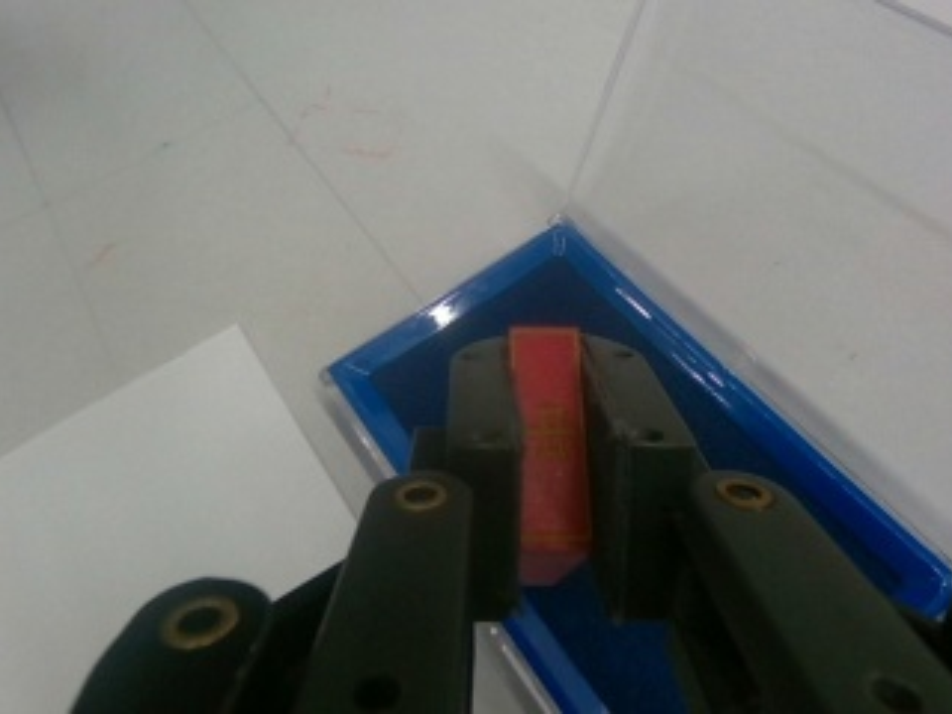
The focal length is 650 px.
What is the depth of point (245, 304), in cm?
21.1
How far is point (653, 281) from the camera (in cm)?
20.0
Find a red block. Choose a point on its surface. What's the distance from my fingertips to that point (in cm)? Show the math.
Where the fingertips would meet: at (534, 394), depth ≈ 11.2 cm
Red block: at (542, 349), depth ≈ 10.6 cm
Ahead = object depth - fingertip depth = 10.6 - 11.2 = -0.6 cm
Right of the fingertips ≈ 0.1 cm
Down from the fingertips ≈ -0.8 cm
Total distance = sqrt(ahead^2 + right^2 + down^2) = sqrt((-0.6)^2 + 0.1^2 + (-0.8)^2) = 1.0 cm
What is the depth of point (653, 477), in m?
0.075
